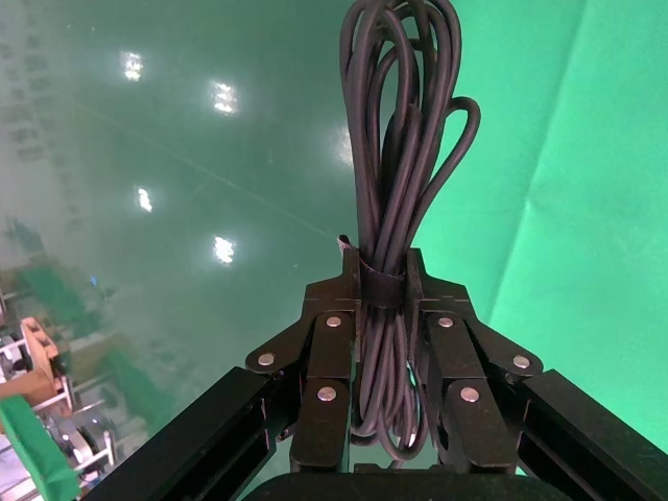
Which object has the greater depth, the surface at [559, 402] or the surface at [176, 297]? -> the surface at [176, 297]
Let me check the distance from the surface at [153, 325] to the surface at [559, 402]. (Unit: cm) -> 98 cm
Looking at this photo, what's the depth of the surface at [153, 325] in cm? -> 96 cm
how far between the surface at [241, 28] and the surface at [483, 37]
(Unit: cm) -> 28 cm
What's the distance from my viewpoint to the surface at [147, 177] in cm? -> 76 cm
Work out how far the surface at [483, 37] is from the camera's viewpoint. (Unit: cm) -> 35 cm
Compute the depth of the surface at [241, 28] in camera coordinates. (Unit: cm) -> 51 cm
